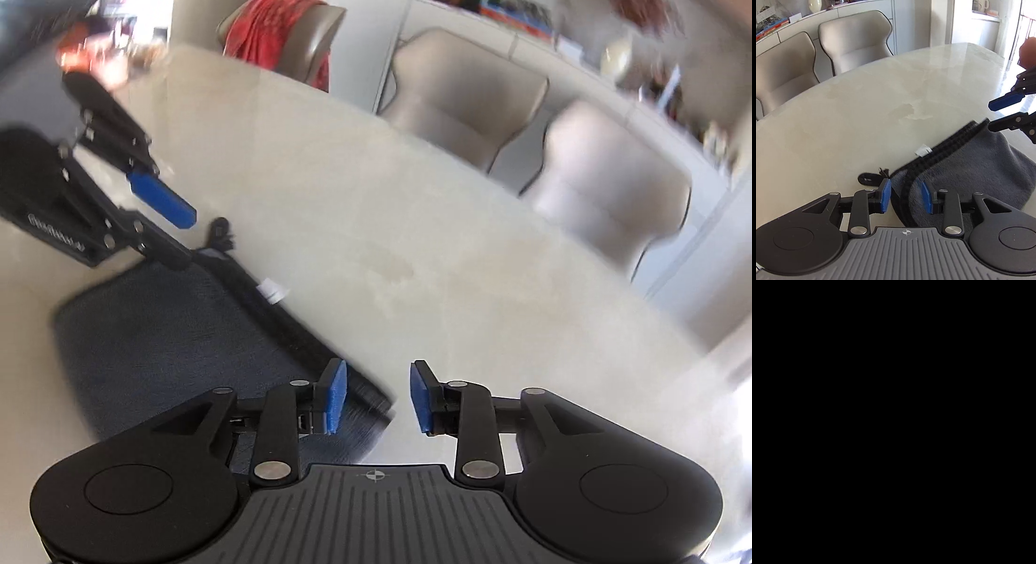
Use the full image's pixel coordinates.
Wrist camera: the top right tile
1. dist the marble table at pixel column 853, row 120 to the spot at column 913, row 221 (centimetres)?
20.0 cm.
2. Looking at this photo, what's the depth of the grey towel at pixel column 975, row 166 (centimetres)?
19.0 cm.
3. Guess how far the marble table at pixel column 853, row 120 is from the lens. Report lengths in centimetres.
28.5 cm.
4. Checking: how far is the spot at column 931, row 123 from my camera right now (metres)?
0.267 m.
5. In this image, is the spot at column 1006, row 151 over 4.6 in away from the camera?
Yep.
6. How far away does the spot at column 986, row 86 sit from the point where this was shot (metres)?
0.339 m.
